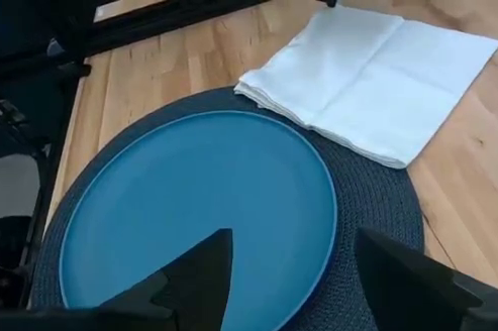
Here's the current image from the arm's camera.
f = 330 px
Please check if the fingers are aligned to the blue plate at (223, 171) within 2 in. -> Nope
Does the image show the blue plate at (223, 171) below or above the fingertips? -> Above
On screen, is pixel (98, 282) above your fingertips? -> Nope
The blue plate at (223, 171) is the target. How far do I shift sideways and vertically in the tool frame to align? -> Left by 2.1 in; down by 2.2 in
